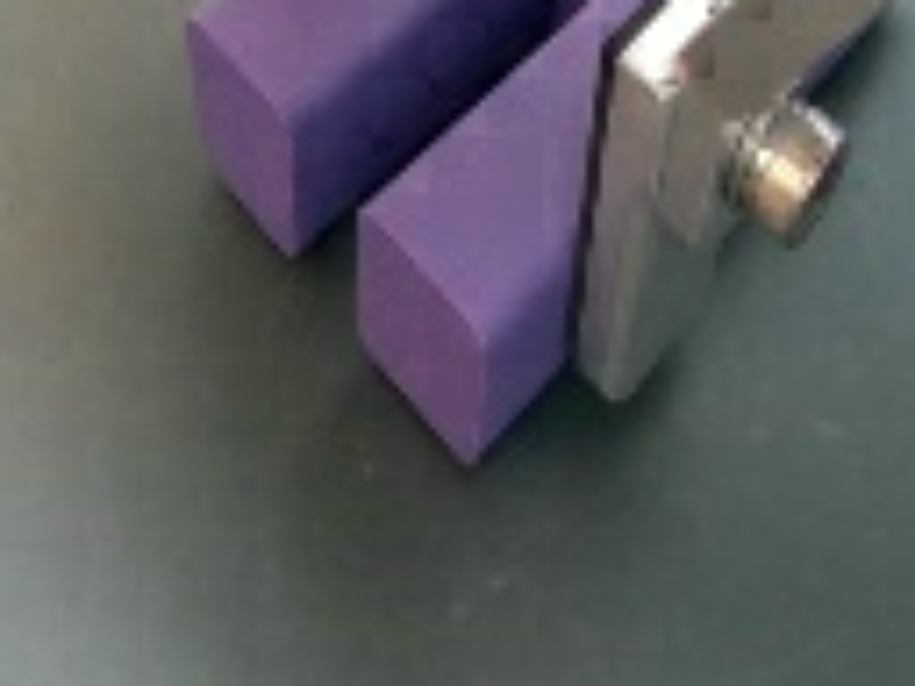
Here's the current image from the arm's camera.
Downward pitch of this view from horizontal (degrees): 54 deg
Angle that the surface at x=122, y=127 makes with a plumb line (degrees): 90 deg
